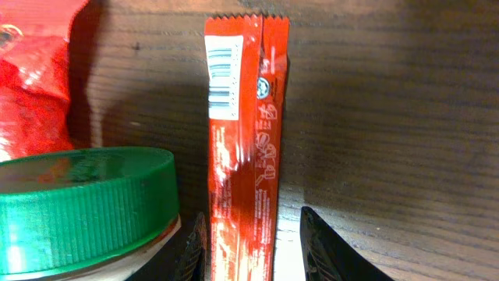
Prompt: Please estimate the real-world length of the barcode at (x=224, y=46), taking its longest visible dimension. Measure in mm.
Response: Roughly 33 millimeters.

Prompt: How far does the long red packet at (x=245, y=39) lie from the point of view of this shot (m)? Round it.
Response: Roughly 0.10 meters.

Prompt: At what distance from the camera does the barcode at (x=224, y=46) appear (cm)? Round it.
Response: Roughly 10 centimeters.

